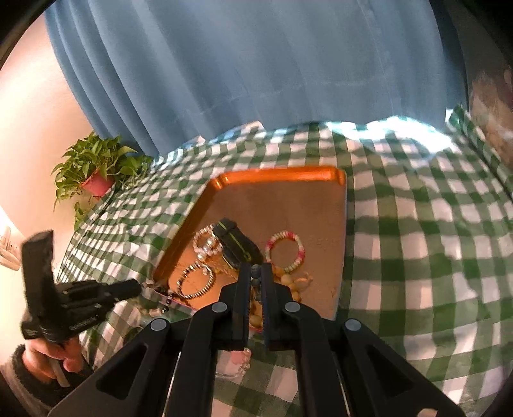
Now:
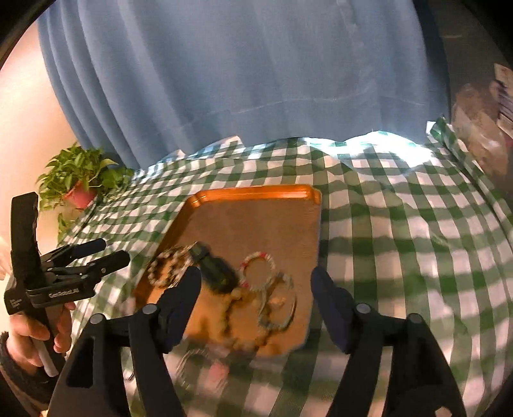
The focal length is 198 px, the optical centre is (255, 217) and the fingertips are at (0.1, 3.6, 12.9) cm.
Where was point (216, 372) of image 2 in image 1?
[238, 355]
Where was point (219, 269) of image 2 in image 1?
[243, 246]
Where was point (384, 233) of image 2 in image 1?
[409, 214]
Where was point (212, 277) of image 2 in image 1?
[236, 254]
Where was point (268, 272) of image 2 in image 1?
[295, 251]
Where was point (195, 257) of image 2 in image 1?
[220, 231]
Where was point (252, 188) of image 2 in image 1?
[276, 170]
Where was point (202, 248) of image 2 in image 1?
[227, 223]
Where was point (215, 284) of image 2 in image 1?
[240, 261]
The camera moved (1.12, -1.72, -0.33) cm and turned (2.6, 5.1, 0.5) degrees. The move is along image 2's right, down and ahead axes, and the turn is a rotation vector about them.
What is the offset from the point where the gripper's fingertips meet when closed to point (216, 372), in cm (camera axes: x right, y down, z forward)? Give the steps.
Match in image 1: (238, 355)
Lens distortion: too large to triangulate
Estimated depth ≈ 15.4 cm
Right of the camera ≈ -4.0 cm
Down from the camera ≈ 15.9 cm
From the fingertips = (right, down, depth) − fingertips = (-4.0, 15.9, 15.4) − (0.1, 3.6, 12.9) = (-4.1, 12.3, 2.5) cm
Would closing now pinch that exact spot? no
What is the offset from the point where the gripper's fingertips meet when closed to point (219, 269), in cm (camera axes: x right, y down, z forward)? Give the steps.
Match in image 1: (243, 246)
Lens distortion: too large to triangulate
Estimated depth ≈ 21.3 cm
Right of the camera ≈ -4.1 cm
Down from the camera ≈ 5.8 cm
From the fingertips = (right, down, depth) − fingertips = (-4.1, 5.8, 21.3) − (0.1, 3.6, 12.9) = (-4.2, 2.2, 8.4) cm
Would closing now pinch that exact spot? no
